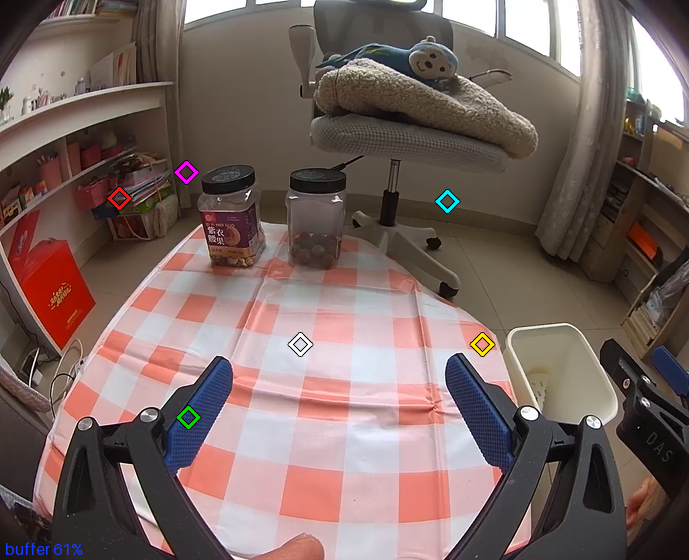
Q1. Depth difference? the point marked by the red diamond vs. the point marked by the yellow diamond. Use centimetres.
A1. 47.3

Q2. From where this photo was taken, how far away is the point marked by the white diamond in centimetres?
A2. 34.0

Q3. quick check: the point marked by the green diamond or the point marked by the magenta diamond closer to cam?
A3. point marked by the green diamond

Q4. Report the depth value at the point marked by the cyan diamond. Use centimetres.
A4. 125.8

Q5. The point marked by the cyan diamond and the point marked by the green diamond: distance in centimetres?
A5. 142.1

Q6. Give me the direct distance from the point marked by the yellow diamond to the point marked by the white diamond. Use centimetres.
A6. 26.4

